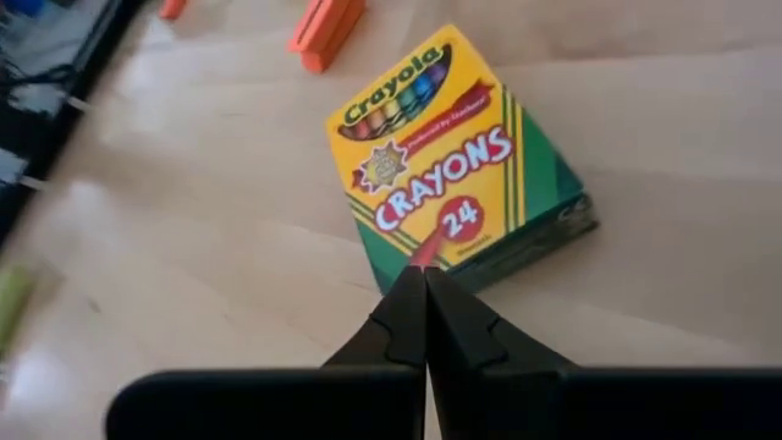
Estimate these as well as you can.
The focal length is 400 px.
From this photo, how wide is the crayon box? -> ~0.071 m.
